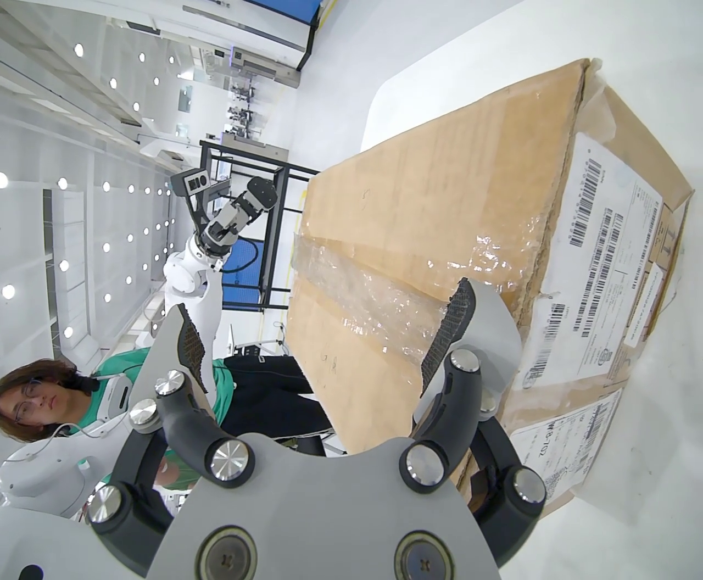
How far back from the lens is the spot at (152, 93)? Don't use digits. Four hundred forty-four centimetres
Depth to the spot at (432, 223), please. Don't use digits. Fourteen centimetres
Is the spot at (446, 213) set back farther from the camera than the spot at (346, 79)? No
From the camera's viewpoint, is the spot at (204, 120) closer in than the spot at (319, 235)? No
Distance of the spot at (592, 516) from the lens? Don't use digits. Seventeen centimetres
